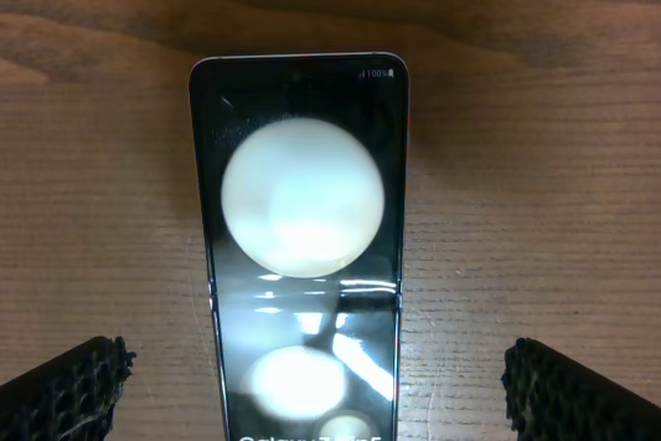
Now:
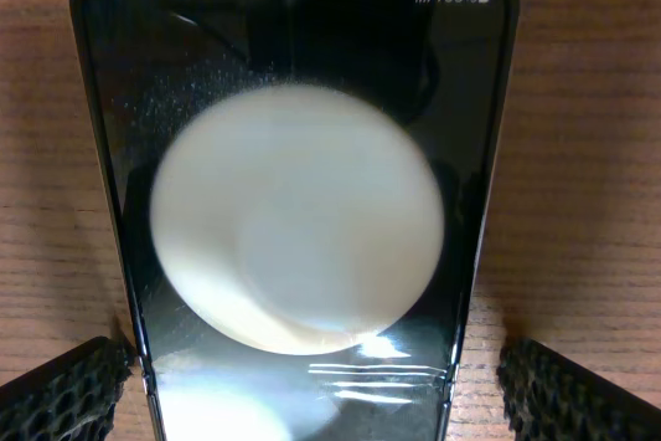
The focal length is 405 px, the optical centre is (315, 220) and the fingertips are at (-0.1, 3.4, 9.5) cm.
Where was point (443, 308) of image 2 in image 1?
[389, 246]
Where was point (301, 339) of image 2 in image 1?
[307, 267]
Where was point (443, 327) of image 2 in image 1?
[390, 258]
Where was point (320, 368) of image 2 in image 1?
[319, 286]
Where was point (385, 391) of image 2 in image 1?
[359, 302]
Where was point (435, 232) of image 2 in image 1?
[379, 198]
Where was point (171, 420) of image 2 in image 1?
[225, 330]
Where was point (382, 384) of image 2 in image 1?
[357, 297]
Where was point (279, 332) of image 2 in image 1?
[293, 263]
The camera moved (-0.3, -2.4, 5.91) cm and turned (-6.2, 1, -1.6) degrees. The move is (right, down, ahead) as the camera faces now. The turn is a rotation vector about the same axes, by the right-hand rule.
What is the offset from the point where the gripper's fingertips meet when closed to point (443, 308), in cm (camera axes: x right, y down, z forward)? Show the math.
In image 1: (389, 246)
Lens distortion: small
Corrected for the turn = (389, 246) rotated by (6.2, -1, 1.6) degrees = (381, 204)
Disparity in y = 204 - 308 = -104 px
Pixels from centre = 204 - 220 = -16 px
Depth = (focal length * move down - pixels from centre * move ahead) / disparity = (405 * (-2.4) - (-16) * 5.91) / (-104) = (-972 - (-94.56)) / (-104) = -877.44 / (-104) = 8.4 cm
Right of the camera = (x - centre x) * depth / focal length = (443 - 315) * 8.4 / 405 = 2.7 cm
Down from the camera = (y - centre y) * depth / focal length = (308 - 220) * 8.4 / 405 = 1.8 cm
From the fingertips = (right, down, depth) - fingertips = (2.7, 1.8, 8.4) - (-0.1, 3.4, 9.5) = (2.8, -1.6, -1.1) cm
Between the fingers? no
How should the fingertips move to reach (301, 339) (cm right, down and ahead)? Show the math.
In image 1: (307, 267)
Lens distortion: small
Corrected for the turn = (307, 267) rotated by (6.2, -1, 1.6) degrees = (299, 223)
Disparity in y = 223 - 339 = -116 px
Pixels from centre = 223 - 220 = 3 px
Depth = (focal length * move down - pixels from centre * move ahead) / disparity = (405 * (-2.4) - 3 * 5.91) / (-116) = (-972 - 17.73) / (-116) = -989.73 / (-116) = 8.5 cm
Right of the camera = (x - centre x) * depth / focal length = (301 - 315) * 8.5 / 405 = -0.3 cm
Down from the camera = (y - centre y) * depth / focal length = (339 - 220) * 8.5 / 405 = 2.5 cm
From the fingertips = (right, down, depth) - fingertips = (-0.3, 2.5, 8.5) - (-0.1, 3.4, 9.5) = (-0.2, -0.9, -1.0) cm
Between the fingers? maybe
